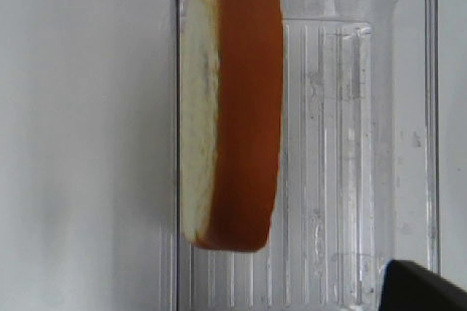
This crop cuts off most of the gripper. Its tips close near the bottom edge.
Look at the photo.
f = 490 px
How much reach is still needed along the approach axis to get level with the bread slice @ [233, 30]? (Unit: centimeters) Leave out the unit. 5
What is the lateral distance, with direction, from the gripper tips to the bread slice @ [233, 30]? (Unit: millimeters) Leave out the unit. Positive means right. 16
